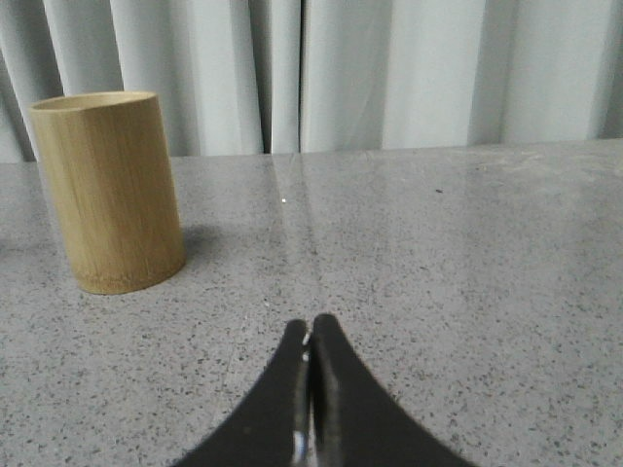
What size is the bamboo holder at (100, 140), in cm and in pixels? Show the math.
Real span ~ 14.6 cm
Opposite edges: (91, 94), (129, 291)
Apparent span = sqrt((129 - 91)**2 + (291 - 94)**2) = 201 px
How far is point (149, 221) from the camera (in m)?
0.328
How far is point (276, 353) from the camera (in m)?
0.094
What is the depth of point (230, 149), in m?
0.687
